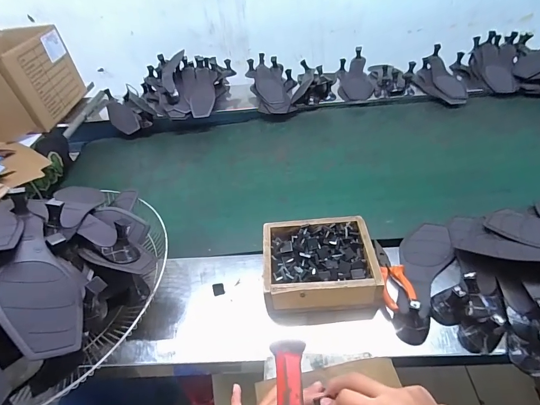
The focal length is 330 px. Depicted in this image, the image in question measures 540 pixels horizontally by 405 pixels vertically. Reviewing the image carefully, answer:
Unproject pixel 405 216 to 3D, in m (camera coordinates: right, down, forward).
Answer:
(0.280, 0.029, 0.679)

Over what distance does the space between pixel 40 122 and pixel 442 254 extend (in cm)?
112.6

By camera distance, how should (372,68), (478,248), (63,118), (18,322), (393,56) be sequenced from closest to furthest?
(18,322), (478,248), (63,118), (372,68), (393,56)

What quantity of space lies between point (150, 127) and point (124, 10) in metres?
1.050

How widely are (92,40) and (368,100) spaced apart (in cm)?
158.8

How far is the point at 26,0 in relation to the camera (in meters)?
1.701

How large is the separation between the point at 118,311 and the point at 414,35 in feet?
6.218

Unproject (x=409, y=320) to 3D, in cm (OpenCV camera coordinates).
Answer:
(20.5, 17.4, 48.4)

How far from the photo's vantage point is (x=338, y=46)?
181.7 cm

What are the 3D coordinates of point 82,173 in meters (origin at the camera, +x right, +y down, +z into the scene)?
(-0.541, -0.083, 0.951)

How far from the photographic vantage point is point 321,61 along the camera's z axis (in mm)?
1866

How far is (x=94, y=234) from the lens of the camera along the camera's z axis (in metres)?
0.507

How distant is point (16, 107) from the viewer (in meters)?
0.944

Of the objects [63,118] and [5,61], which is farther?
[63,118]

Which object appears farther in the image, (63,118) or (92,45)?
(92,45)

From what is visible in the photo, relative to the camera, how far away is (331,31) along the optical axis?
1.786 m

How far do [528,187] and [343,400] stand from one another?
27.03 inches

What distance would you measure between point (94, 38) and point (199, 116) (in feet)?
4.012

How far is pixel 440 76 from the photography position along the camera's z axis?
3.373ft

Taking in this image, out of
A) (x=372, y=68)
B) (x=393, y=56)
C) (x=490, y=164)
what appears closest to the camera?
(x=490, y=164)

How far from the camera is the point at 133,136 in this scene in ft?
3.553

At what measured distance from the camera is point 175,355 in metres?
0.506
